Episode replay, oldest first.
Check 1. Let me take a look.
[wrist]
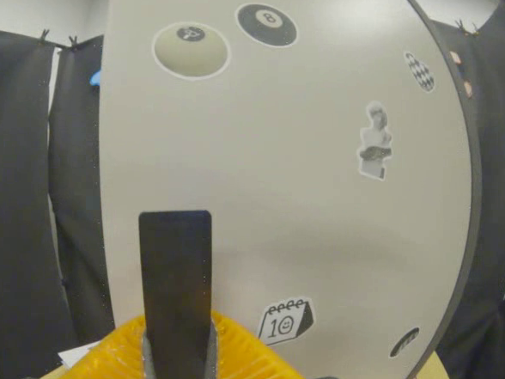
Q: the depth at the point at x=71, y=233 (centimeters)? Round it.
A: 90
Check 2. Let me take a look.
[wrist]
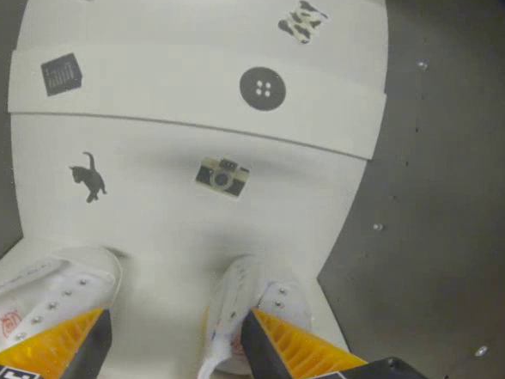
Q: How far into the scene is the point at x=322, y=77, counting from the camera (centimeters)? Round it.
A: 20
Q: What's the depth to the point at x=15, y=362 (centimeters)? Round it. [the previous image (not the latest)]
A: 57
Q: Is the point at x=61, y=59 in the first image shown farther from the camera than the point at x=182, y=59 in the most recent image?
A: Yep
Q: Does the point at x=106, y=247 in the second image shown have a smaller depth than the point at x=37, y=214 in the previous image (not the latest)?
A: Yep
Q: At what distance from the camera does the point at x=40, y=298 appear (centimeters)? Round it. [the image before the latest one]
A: 79
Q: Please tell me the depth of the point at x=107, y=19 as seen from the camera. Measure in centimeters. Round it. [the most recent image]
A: 15
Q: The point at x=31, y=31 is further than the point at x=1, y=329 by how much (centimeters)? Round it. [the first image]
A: 37
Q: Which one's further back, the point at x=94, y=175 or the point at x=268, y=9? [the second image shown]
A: point at x=94, y=175
